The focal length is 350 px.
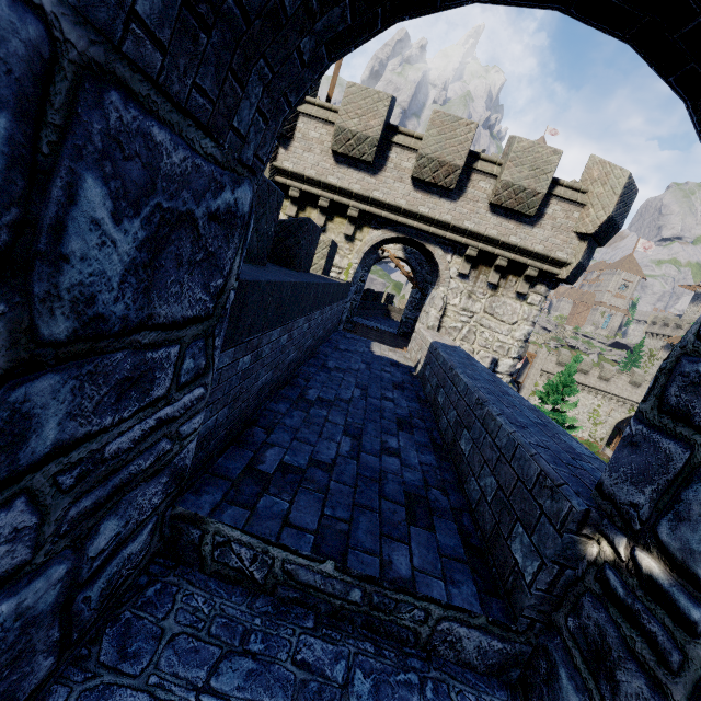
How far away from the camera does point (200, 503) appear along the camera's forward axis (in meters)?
2.65

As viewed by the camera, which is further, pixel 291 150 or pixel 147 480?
pixel 291 150

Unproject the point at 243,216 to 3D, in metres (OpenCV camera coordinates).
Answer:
(-0.64, -0.81, 2.11)

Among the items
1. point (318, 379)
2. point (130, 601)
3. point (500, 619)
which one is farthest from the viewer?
point (318, 379)

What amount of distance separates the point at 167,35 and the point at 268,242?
358 centimetres

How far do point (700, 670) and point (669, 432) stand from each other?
1.11 meters

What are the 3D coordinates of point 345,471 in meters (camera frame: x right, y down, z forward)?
(-0.05, 1.29, 3.72)

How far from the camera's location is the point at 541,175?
32.8 ft

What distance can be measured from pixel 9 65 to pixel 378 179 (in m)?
11.3

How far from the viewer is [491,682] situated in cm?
253

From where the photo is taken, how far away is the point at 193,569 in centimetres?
263

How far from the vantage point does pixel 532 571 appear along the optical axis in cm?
250

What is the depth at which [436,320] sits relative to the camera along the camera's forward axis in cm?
1178

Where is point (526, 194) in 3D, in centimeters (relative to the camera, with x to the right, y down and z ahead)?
(511, -454, 1020)

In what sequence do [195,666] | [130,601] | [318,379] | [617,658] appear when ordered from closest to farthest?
1. [617,658]
2. [195,666]
3. [130,601]
4. [318,379]

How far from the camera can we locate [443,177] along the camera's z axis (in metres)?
10.4

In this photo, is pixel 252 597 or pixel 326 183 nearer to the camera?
pixel 252 597

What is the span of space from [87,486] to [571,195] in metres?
12.9

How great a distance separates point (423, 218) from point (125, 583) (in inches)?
435

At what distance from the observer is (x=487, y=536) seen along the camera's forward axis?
323 cm

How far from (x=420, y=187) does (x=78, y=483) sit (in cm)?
1136

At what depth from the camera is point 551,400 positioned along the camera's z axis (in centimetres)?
2923

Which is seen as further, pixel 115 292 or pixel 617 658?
pixel 617 658
